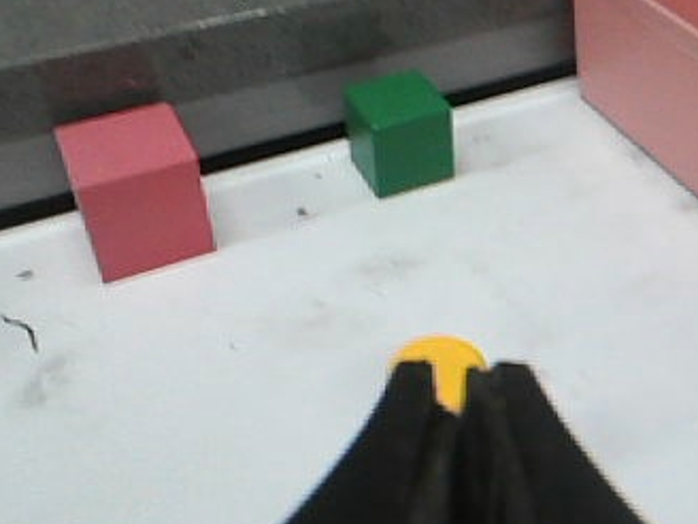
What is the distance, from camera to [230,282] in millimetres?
551

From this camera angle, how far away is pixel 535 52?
2.154 feet

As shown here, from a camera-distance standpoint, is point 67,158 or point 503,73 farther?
point 503,73

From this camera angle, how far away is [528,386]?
0.367ft

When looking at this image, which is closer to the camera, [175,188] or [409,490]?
[409,490]

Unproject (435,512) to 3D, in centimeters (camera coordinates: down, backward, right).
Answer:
(2.2, -9.2, 0.8)

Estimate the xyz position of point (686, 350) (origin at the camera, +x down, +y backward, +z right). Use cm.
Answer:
(4.2, -48.0, 15.8)

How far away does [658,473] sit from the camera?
42.9 centimetres

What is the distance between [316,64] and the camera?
610mm

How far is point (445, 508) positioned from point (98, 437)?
0.404 m

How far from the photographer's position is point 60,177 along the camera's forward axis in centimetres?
59.8

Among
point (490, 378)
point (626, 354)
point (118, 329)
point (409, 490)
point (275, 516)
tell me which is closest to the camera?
point (409, 490)

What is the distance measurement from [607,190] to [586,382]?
14.8 centimetres

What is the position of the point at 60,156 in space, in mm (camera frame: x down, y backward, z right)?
(-58, -590, -155)

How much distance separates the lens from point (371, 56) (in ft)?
2.029

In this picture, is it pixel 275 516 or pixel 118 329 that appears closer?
pixel 275 516

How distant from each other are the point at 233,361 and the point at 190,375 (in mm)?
20

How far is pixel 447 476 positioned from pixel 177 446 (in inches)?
15.09

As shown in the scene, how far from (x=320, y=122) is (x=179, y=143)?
0.116 m

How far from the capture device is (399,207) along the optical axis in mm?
587

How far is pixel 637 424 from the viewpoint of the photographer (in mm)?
450

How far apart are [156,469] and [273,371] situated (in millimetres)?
69

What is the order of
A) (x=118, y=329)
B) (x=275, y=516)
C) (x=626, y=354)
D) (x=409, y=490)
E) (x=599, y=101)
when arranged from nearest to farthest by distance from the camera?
(x=409, y=490), (x=275, y=516), (x=626, y=354), (x=118, y=329), (x=599, y=101)
